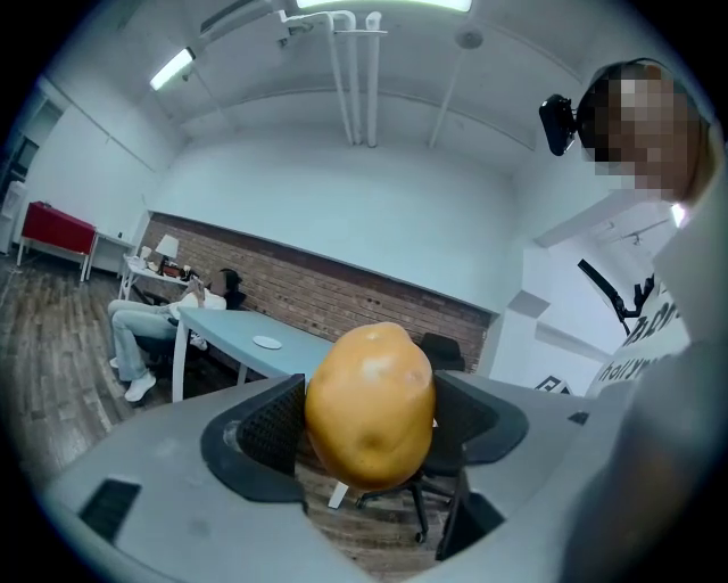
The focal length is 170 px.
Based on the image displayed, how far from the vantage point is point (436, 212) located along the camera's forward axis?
4.763ft

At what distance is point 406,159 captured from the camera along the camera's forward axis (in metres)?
1.544

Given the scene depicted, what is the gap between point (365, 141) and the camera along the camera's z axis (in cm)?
158.2

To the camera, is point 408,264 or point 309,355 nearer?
point 309,355

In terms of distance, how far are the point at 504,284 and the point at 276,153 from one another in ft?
9.340

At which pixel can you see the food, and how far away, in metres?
(370, 404), 0.067 metres

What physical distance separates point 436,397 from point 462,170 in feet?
7.313

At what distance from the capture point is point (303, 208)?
1475 mm

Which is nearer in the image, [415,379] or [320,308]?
[415,379]

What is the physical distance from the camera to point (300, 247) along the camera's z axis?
4.652 ft

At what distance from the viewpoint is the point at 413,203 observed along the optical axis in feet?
4.814

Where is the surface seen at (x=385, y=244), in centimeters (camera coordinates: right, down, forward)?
(14.3, -38.7, 141.1)

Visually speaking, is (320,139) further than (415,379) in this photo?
Yes

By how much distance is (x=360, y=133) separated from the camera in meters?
1.456

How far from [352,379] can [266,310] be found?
168.8 centimetres

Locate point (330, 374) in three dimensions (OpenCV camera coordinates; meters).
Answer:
(-0.018, 0.041, 0.077)

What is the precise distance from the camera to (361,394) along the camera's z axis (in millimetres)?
69

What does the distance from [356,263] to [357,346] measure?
132.6cm
